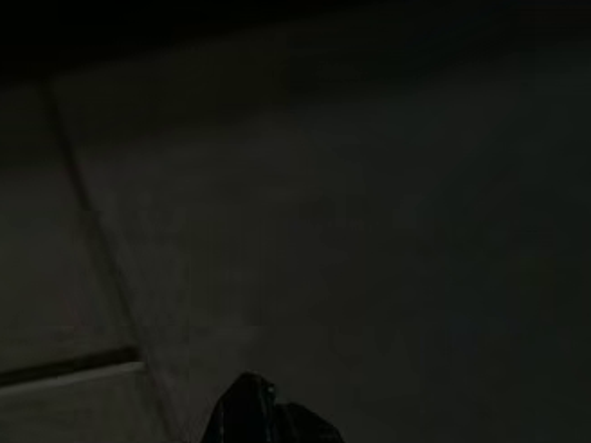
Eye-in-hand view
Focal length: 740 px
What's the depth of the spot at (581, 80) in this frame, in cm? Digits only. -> 36.6
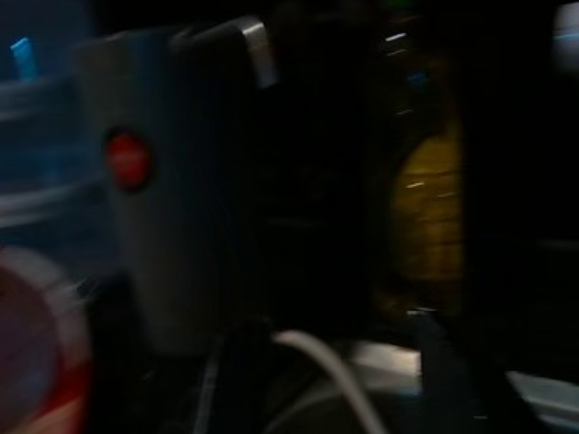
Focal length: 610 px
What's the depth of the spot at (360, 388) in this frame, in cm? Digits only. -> 44.1
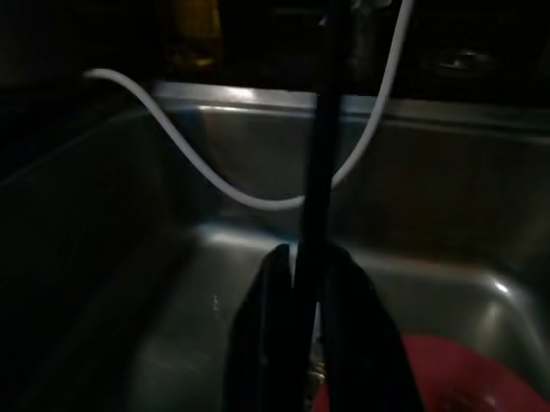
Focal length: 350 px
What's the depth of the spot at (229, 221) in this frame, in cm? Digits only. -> 45.7
